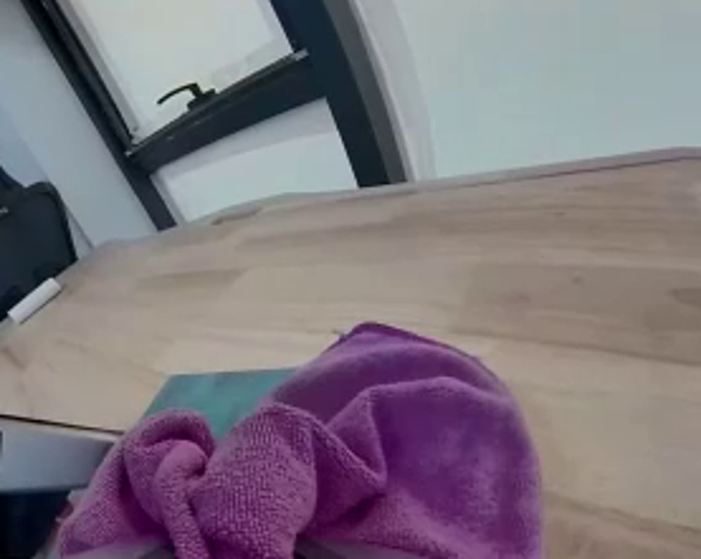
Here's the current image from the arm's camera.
(1) Report the depth value at the spot at pixel 218,550. Answer in a sentence.
Solution: The range from the camera to the spot at pixel 218,550 is 75 millimetres.
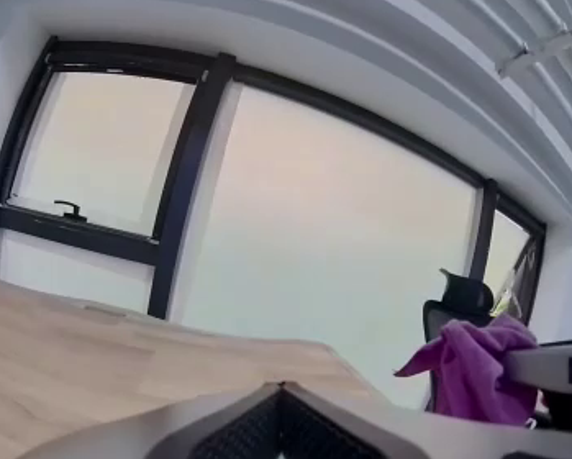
(2) Report the depth value at the spot at pixel 112,299. Answer in a sentence.
Solution: The range from the camera to the spot at pixel 112,299 is 857 millimetres.
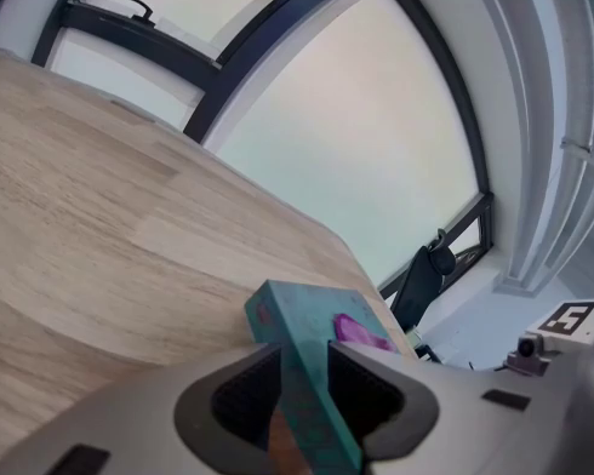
(3) Report the depth value at the spot at pixel 287,106. Answer in a sentence.
Solution: The range from the camera to the spot at pixel 287,106 is 655 millimetres.
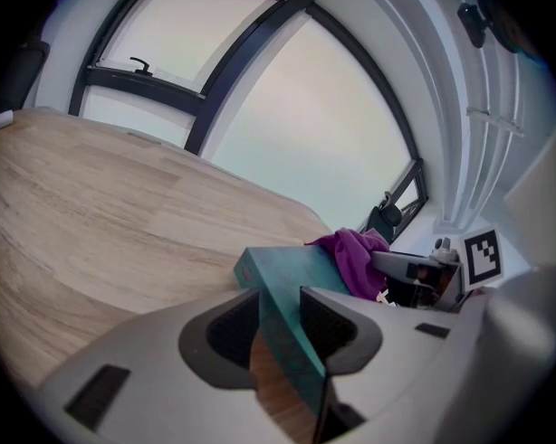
(4) Report the depth value at the spot at pixel 357,280. Answer in a sentence.
Solution: The range from the camera to the spot at pixel 357,280 is 155 millimetres.
